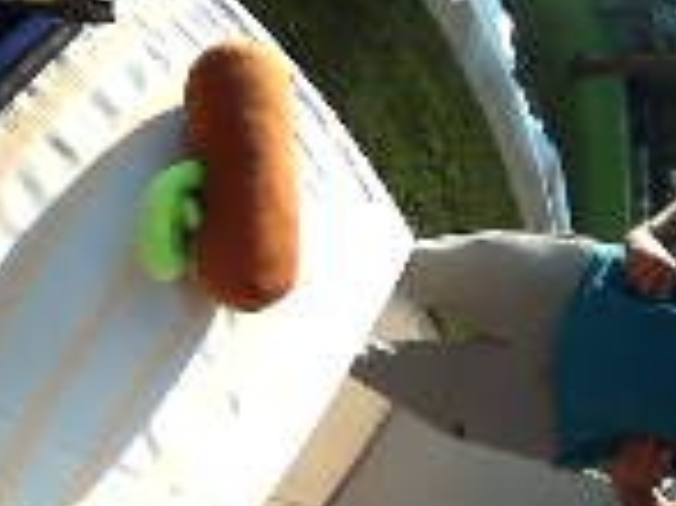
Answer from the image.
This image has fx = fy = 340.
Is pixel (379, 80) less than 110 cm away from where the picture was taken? nope
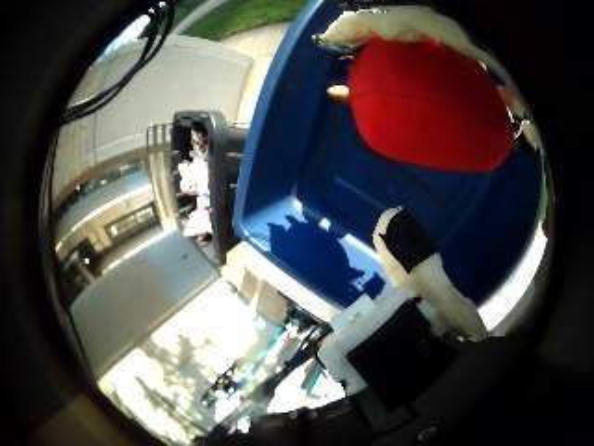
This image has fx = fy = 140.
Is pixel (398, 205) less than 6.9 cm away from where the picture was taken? nope
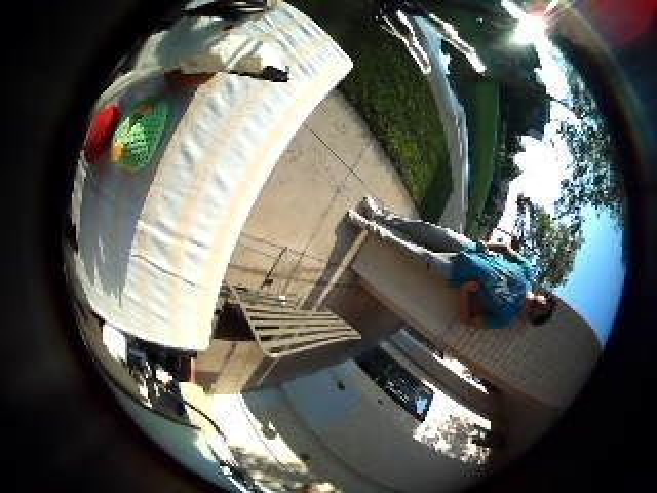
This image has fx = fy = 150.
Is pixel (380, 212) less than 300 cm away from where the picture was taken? yep
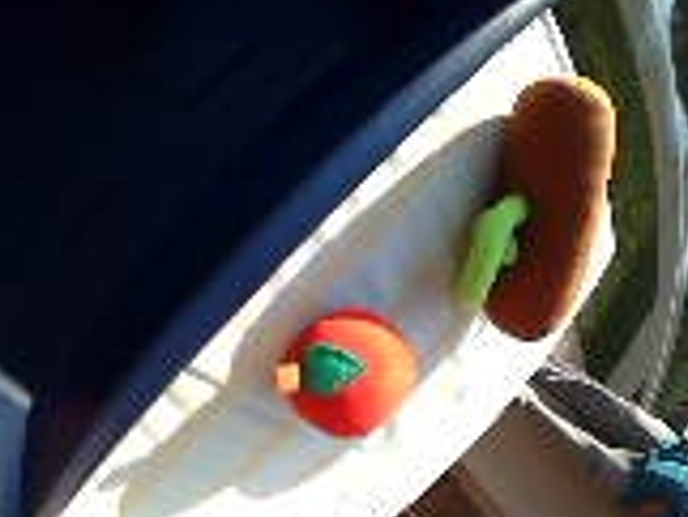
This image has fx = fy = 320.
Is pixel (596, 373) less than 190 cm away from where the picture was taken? nope
